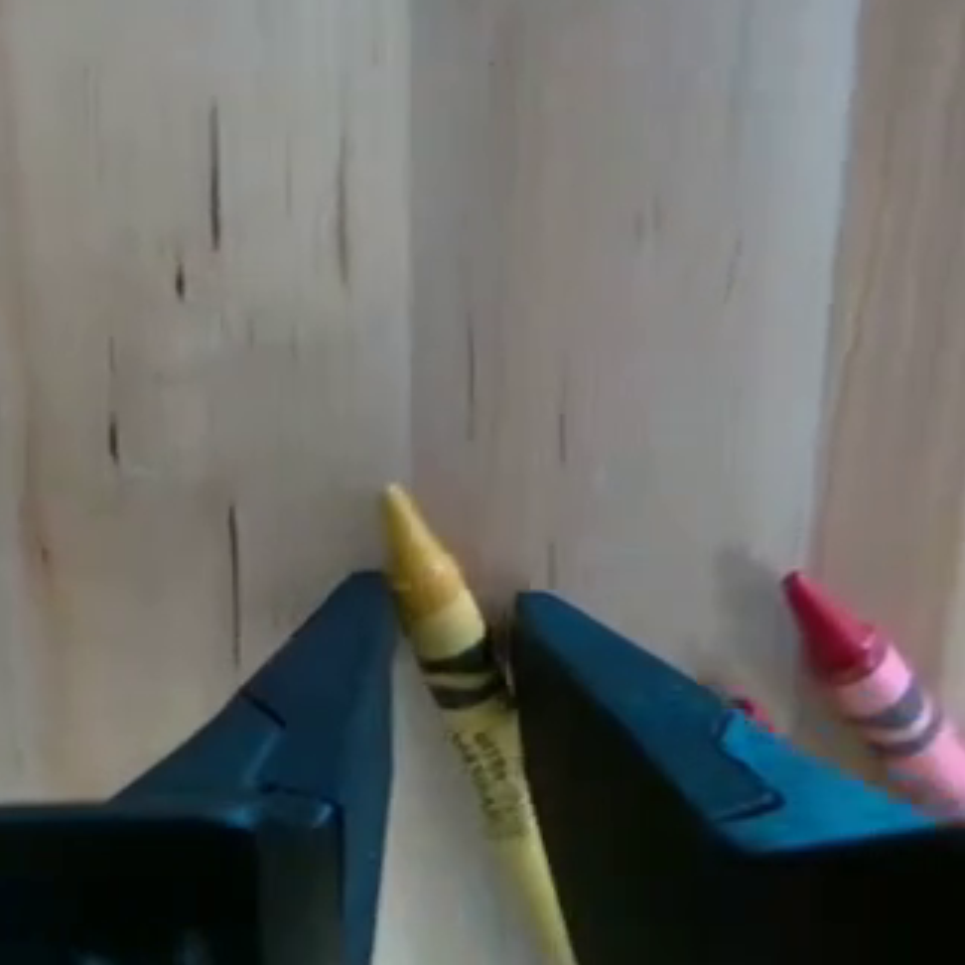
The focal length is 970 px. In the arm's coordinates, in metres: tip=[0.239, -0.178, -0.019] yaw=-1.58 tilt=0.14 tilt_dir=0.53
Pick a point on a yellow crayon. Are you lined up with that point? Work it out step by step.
Yellow crayon: pixel (460, 704)
Spot straight below the gripper: (477, 624)
Offset right in the image ≈ -0.002 m
Offset up in the image ≈ -0.005 m
Image right, in the arm's axes = (cos(yaw), sin(yaw)) = (cos(-1.58), sin(-1.58)) = (-0.009, -1.000)
Image up, in the arm's axes = (-sin(yaw), cos(yaw)) = (1.000, -0.009)
Move = offset right * image right + offset up * image up = -0.002 * (-0.009, -1.000) + (-0.005) * (1.000, -0.009) = (-0.005, 0.002) m
New position = tip + move = (0.239, -0.178) + (-0.005, 0.002) = (0.234, -0.176) m
Length of the move = sqrt((-0.005)^2 + 0.002^2) = 0.005 m
Lined up (within 0.02 m)? 0.005 < 0.02, so yes
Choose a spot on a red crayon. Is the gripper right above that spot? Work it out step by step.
Red crayon: pixel (862, 677)
Spot straight below the gripper: (477, 624)
Offset right in the image ≈ 0.037 m
Offset up in the image ≈ 0.002 m
Image right, in the arm's axes = (cos(yaw), sin(yaw)) = (cos(-1.58), sin(-1.58)) = (-0.009, -1.000)
Image up, in the arm's axes = (-sin(yaw), cos(yaw)) = (1.000, -0.009)
Move = offset right * image right + offset up * image up = 0.037 * (-0.009, -1.000) + 0.002 * (1.000, -0.009) = (0.002, -0.037) m
New position = tip + move = (0.239, -0.178) + (0.002, -0.037) = (0.241, -0.215) m
Length of the move = sqrt(0.002^2 + (-0.037)^2) = 0.037 m
Lined up (within 0.02 m)? 0.037 >= 0.02, so no
